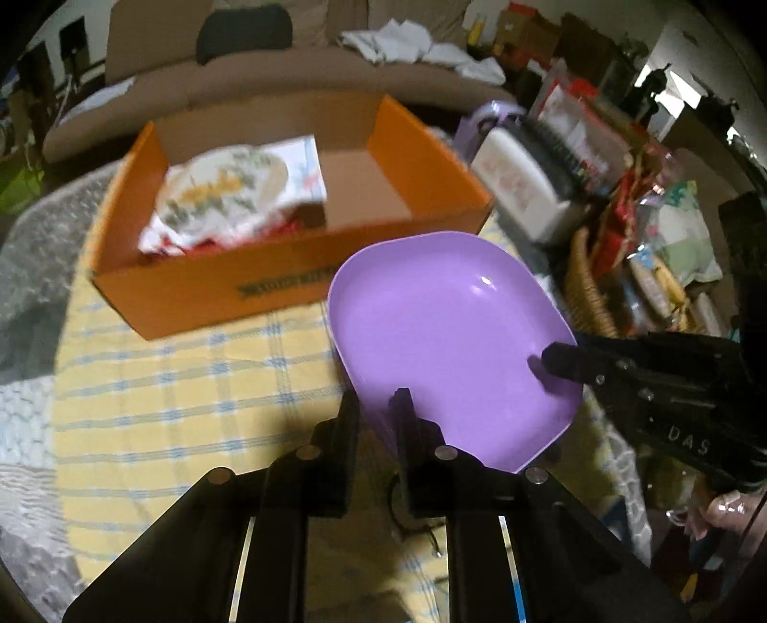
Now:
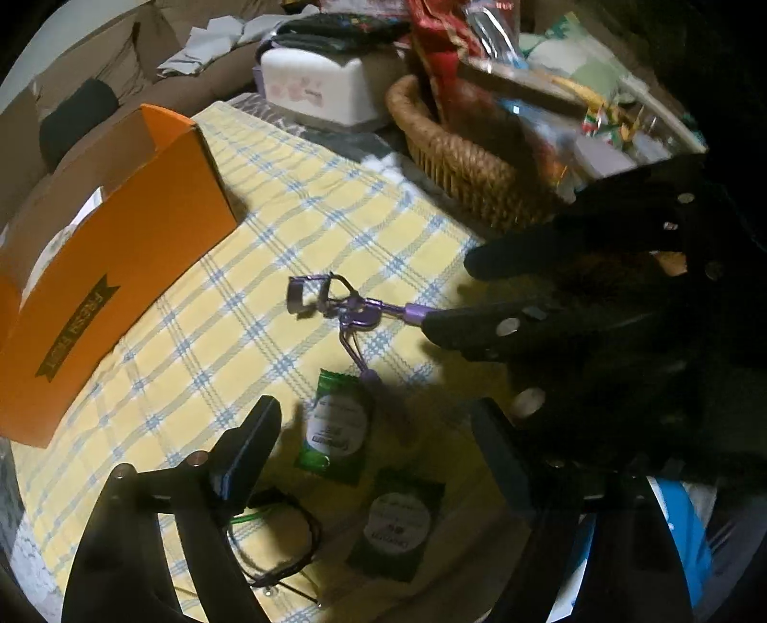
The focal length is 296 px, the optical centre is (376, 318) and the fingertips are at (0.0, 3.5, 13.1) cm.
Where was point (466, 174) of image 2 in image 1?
[596, 326]
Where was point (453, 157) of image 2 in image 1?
[595, 310]
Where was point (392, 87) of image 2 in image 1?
[577, 238]
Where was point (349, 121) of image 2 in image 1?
[536, 237]
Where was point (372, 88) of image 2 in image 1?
[561, 224]
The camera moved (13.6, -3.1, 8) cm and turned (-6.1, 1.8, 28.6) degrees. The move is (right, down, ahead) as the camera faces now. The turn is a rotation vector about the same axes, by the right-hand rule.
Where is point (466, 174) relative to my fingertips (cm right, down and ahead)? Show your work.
Match in image 1: (596, 326)
Lens distortion: too large to triangulate
Depth by eye ≈ 13.8 cm
Right of the camera ≈ 4.7 cm
Down from the camera ≈ -7.7 cm
Offset = (right, down, depth) - fingertips = (4.7, -7.7, 13.8) - (0.0, 3.5, 13.1) = (4.7, -11.2, 0.7) cm
Between the fingers? no
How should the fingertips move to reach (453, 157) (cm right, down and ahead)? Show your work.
Match in image 1: (595, 310)
Lens distortion: too large to triangulate
Depth by eye ≈ 13.7 cm
Right of the camera ≈ 4.1 cm
Down from the camera ≈ -8.6 cm
Offset = (right, down, depth) - fingertips = (4.1, -8.6, 13.7) - (0.0, 3.5, 13.1) = (4.1, -12.1, 0.6) cm
Between the fingers? no
